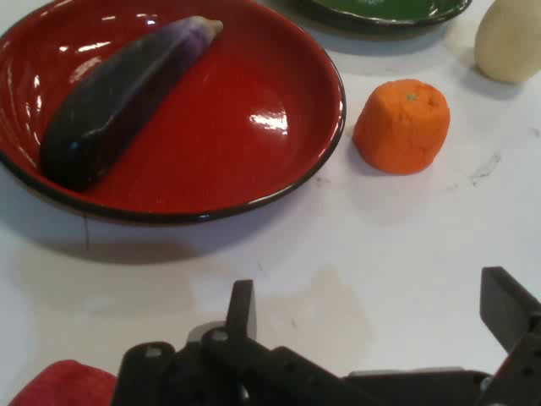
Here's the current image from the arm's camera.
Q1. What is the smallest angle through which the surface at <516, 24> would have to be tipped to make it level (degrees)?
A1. 78

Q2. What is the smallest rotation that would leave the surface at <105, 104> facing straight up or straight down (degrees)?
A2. 8

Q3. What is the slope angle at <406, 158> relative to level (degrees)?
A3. 82

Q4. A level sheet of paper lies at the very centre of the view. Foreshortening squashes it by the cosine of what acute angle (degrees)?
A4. 39

